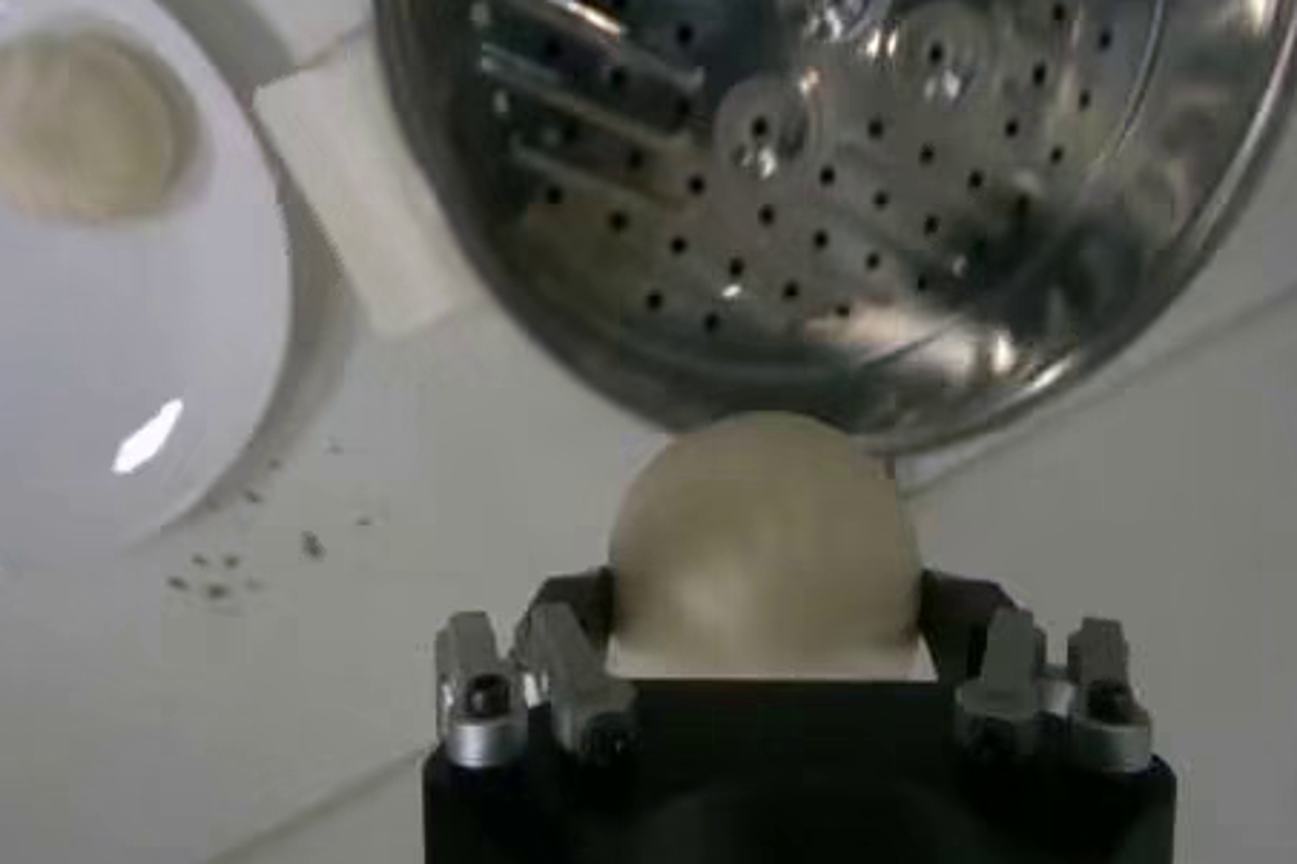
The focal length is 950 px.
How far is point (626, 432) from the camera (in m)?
0.538
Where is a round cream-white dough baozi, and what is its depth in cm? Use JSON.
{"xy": [64, 110], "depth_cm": 37.3}
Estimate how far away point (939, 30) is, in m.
0.349
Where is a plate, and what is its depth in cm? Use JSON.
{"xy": [53, 414], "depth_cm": 45.2}
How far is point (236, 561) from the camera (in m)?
0.507
